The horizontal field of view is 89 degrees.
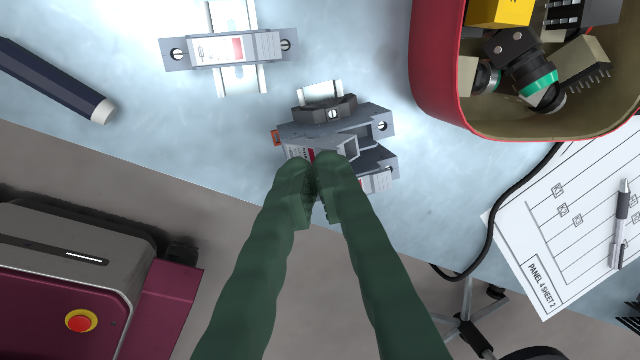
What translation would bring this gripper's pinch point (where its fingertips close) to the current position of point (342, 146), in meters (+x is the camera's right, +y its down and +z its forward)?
(0.016, -0.018, 0.014)

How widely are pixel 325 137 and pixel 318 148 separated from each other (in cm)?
1.6

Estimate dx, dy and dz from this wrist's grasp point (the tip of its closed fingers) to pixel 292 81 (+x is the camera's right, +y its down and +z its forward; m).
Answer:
(-0.018, -0.074, 0.076)

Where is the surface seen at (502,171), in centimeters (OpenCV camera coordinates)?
(17.9, -0.8, 31.9)

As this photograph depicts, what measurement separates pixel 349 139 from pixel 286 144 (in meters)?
0.043

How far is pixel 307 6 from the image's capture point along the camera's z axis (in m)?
0.233

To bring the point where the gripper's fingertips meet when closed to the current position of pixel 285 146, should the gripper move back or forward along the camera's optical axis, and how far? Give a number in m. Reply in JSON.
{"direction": "forward", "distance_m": 0.039}

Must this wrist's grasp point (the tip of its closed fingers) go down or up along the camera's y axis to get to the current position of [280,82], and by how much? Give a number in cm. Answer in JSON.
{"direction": "up", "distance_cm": 7.3}

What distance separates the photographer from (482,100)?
28.6 cm

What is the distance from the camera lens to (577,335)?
130.3 centimetres

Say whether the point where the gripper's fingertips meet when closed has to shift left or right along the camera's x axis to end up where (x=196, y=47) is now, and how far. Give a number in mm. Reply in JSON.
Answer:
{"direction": "left", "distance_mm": 63}

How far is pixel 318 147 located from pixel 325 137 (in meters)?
0.017

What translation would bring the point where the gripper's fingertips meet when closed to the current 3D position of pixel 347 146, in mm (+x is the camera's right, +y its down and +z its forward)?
(20, -19, 30)

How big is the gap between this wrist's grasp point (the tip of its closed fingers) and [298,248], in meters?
0.747

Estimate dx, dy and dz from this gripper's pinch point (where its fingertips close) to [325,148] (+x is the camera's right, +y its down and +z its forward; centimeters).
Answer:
(0.6, -1.6, 1.1)

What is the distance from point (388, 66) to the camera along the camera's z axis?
0.260 meters

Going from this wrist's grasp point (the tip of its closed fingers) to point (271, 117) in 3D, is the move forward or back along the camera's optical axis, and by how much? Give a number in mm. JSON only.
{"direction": "forward", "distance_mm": 82}

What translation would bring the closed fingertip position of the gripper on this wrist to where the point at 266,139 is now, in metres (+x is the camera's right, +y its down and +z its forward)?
(-0.040, -0.031, 0.088)

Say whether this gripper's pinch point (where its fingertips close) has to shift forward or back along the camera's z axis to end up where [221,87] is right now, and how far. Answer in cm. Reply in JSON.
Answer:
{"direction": "forward", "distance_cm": 6.0}

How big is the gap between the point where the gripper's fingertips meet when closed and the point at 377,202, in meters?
0.144
